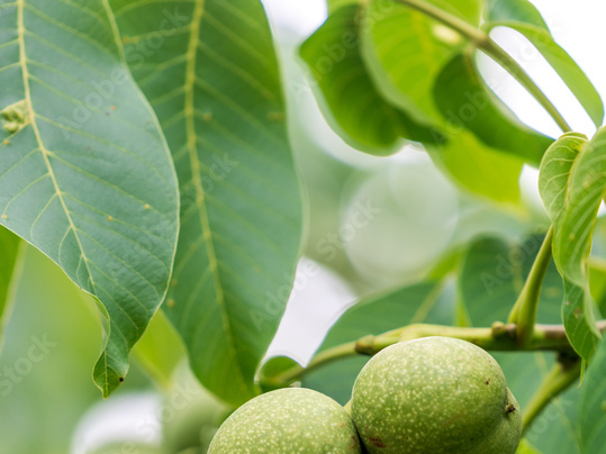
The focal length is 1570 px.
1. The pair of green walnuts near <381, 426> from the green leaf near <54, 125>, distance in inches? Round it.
5 inches
